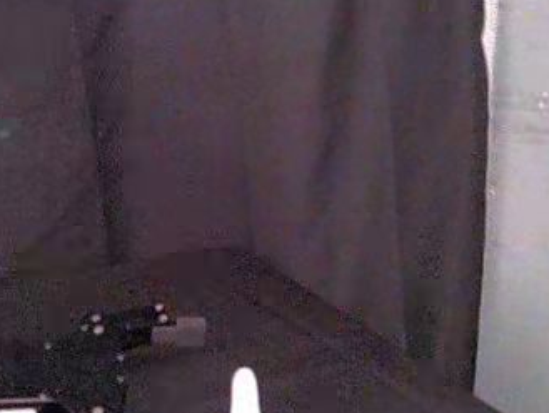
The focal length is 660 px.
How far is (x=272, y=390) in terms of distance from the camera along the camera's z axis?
564 millimetres

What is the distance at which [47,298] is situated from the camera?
760 mm

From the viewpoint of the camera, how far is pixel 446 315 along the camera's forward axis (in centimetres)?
91.5

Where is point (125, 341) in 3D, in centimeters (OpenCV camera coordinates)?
(-9.2, 8.4, 40.2)

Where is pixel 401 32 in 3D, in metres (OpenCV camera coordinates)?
(0.155, -0.215, 0.833)

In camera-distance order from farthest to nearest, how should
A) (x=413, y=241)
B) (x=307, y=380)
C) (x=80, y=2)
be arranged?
(x=413, y=241) > (x=80, y=2) > (x=307, y=380)

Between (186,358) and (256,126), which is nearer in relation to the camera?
(186,358)

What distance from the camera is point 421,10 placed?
822mm

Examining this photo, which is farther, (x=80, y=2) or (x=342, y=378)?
(x=80, y=2)

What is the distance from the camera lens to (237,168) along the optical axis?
0.871 meters

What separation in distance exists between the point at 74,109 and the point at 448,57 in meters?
0.460

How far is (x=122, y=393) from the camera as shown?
35.8cm

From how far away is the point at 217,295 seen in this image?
75.3cm

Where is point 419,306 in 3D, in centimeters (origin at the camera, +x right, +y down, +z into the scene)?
(19.7, 13.7, 93.0)

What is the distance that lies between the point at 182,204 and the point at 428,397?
1.414 feet

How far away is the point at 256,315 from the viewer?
2.306 feet

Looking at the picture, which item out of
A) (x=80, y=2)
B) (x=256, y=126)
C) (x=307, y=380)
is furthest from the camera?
(x=256, y=126)

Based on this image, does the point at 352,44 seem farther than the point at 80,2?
Yes

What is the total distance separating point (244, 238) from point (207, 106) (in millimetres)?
194

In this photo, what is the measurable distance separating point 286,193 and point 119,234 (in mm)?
229

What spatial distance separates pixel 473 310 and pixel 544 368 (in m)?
0.110

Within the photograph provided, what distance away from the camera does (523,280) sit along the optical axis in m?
0.877

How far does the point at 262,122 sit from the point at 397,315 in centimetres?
33.3
